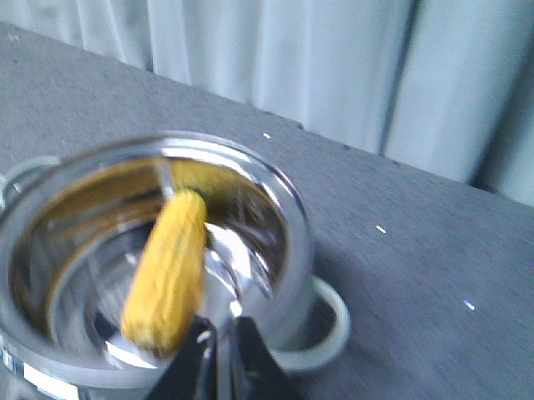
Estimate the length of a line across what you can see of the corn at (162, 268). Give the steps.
True span: about 5.3 cm
Edges: (140, 261), (203, 281)
Apparent span = sqrt((203 - 140)^2 + (281 - 261)^2) = 66 px
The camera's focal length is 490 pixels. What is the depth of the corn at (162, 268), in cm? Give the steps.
Distance = focal length * true span / apparent span = 490 * 5.3 / 66 = 39.3 cm
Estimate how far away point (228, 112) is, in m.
0.690
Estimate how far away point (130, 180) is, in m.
0.442
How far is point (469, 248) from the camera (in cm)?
50.0
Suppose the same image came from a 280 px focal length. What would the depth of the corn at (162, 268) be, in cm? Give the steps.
Distance = focal length * true span / apparent span = 280 * 5.3 / 66 = 22.5 cm
